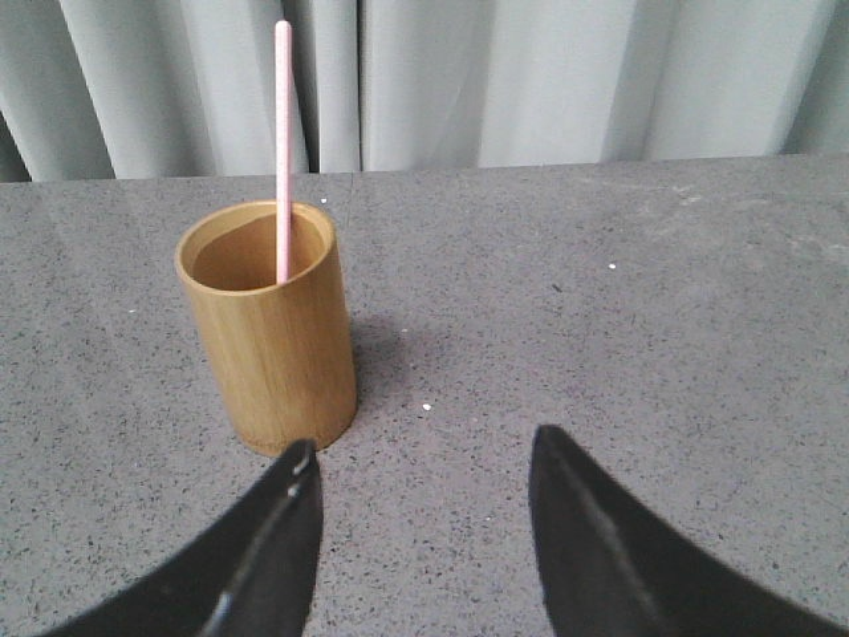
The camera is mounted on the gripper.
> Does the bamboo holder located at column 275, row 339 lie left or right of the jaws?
left
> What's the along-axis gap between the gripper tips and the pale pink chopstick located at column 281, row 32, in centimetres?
27.0
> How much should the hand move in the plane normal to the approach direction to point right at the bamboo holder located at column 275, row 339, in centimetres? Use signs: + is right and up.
-7.5, -5.7
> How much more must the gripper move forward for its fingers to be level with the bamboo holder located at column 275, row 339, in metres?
0.194
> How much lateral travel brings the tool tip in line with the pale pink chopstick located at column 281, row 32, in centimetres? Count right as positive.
-7.7
